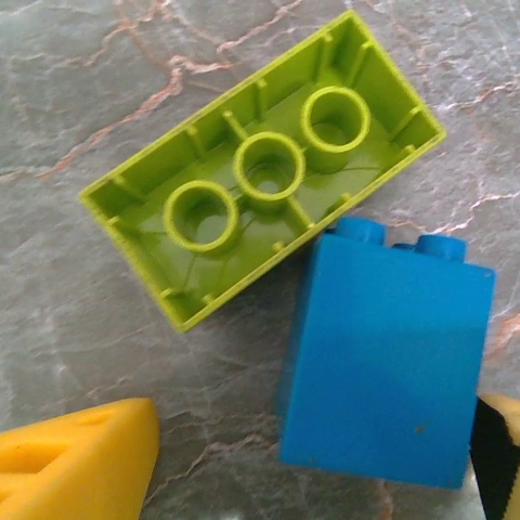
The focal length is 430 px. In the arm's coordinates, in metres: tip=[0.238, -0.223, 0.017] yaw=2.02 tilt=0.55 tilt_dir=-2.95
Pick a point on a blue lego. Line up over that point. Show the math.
Blue lego: pixel (377, 400)
Spot straight below the gripper: (308, 418)
Gap right in the picture ≈ 0.009 m
Gap up in the picture ≈ 0.009 m
Picture right, in the arm's axes = (cos(yaw), sin(yaw)) = (cos(2.02), sin(2.02)) = (-0.434, 0.901)
Picture up, in the arm's axes = (-sin(yaw), cos(yaw)) = (-0.901, -0.434)
Move = gap right × picture right + gap up × picture up = 0.009 × (-0.434, 0.901) + 0.009 × (-0.901, -0.434) = (-0.012, 0.004) m
New position = tip + move = (0.238, -0.223) + (-0.012, 0.004) = (0.226, -0.219) m
Distance to move = √((-0.012)² + 0.004²) = 0.013 m
Lined up already (within 0.02 m)? 0.013 < 0.02, so yes
